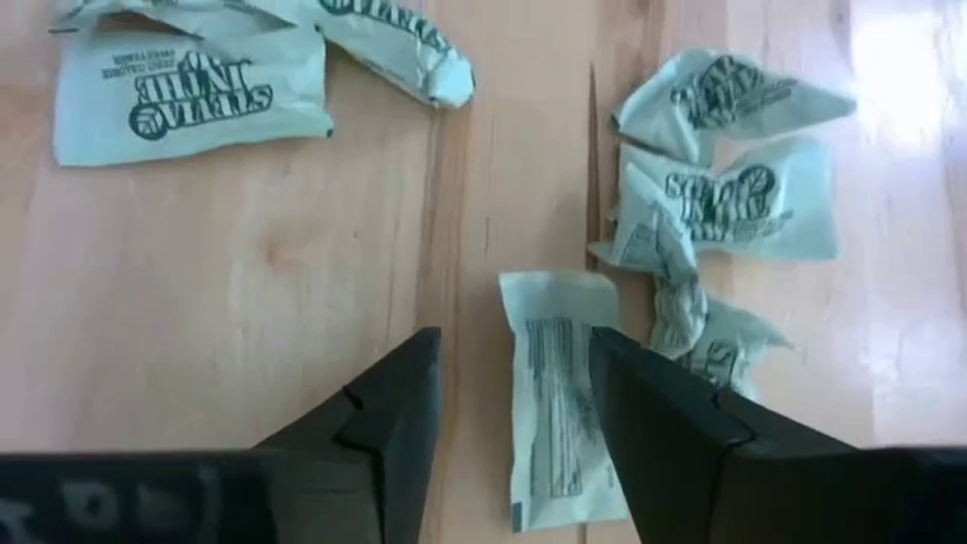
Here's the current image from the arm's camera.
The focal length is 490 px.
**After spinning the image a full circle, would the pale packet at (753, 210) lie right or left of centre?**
Right.

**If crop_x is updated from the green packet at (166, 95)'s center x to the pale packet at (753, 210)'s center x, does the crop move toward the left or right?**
Right.

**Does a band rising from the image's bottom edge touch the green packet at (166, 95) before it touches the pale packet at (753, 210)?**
No.

